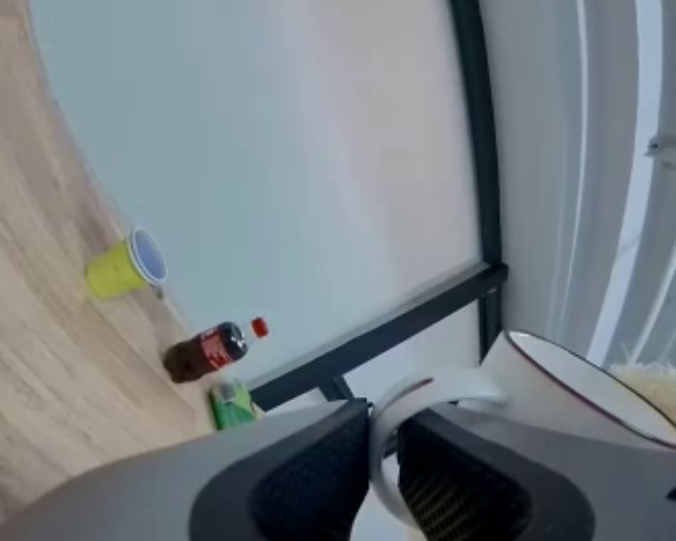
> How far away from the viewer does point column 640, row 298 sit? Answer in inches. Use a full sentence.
The depth of point column 640, row 298 is 32.6in.
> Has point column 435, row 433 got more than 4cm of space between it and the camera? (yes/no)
Yes
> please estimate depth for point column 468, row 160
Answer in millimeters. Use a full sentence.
Point column 468, row 160 lies at roughly 1022mm from the camera.
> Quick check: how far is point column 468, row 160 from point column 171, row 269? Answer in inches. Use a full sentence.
Point column 468, row 160 and point column 171, row 269 are 41.2in apart.
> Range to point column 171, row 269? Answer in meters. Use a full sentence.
In camera coordinates, point column 171, row 269 has a depth of 0.874m.
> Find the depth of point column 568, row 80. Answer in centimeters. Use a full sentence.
The distance between the lens and point column 568, row 80 is 62.7cm.
